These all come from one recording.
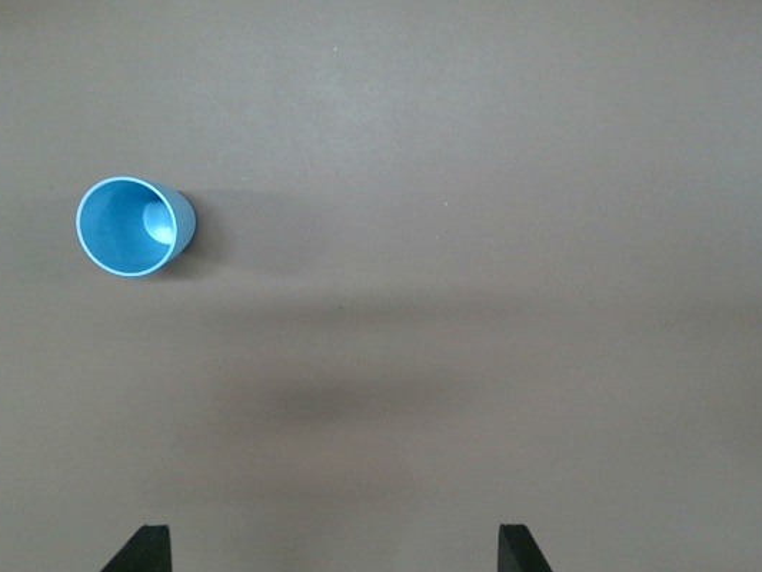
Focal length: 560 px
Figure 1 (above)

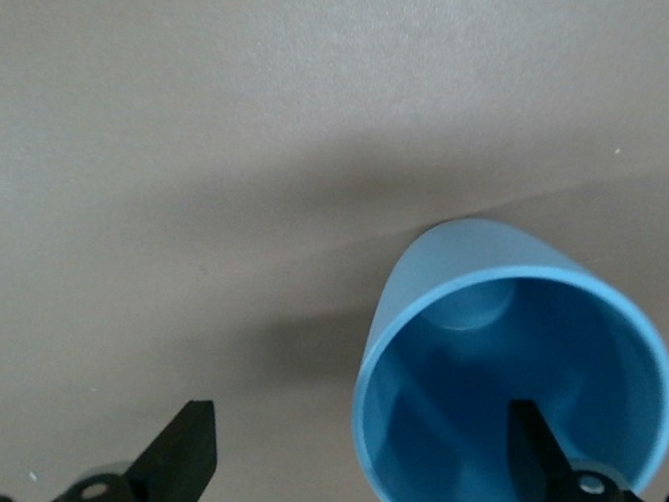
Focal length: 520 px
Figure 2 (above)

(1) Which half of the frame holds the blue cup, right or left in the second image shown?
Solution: Right
